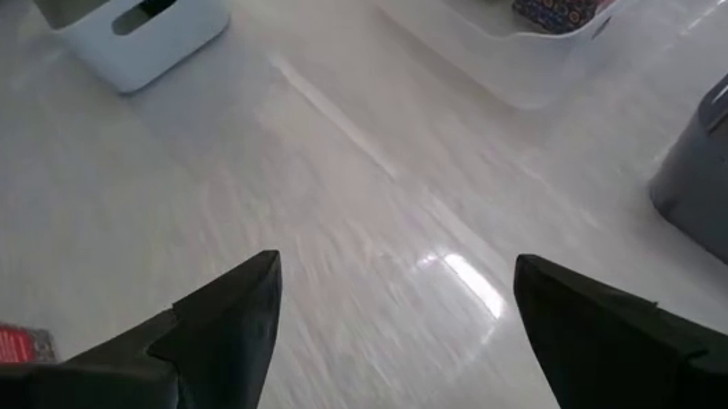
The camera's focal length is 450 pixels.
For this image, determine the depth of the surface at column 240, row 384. About 8.0 cm.
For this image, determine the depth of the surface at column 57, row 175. About 37.2 cm.
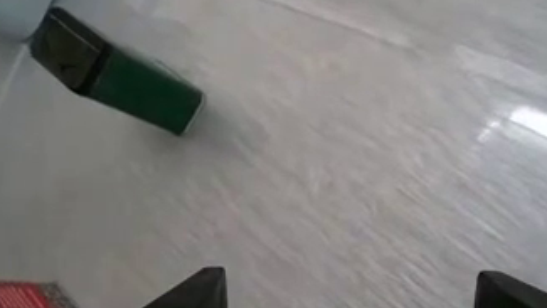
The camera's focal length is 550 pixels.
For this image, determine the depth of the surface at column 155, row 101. About 32.1 cm.
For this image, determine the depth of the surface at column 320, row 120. About 30.2 cm.
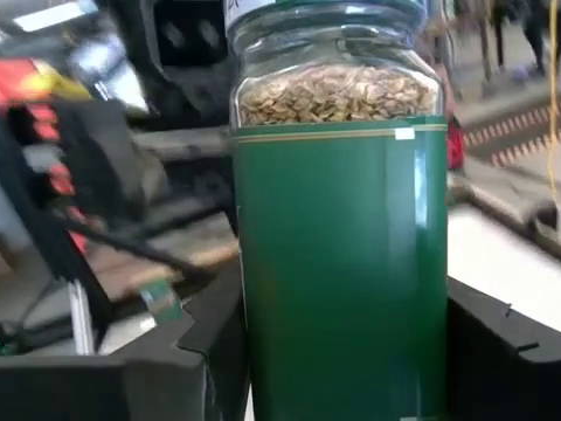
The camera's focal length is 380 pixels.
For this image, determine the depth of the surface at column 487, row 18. About 393.2 cm.
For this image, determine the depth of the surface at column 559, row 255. About 52.5 cm.
